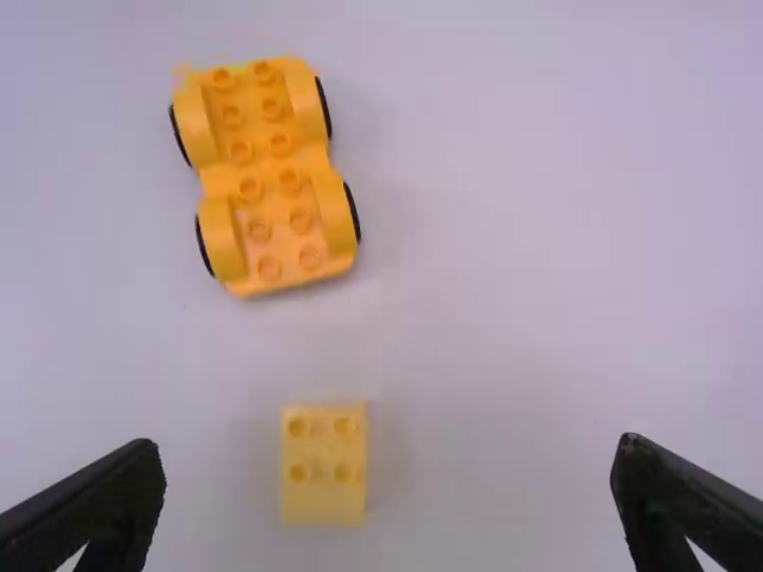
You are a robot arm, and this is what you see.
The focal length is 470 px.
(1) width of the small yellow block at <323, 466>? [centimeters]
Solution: About 3.0cm.
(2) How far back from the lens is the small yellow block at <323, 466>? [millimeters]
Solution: About 166mm.
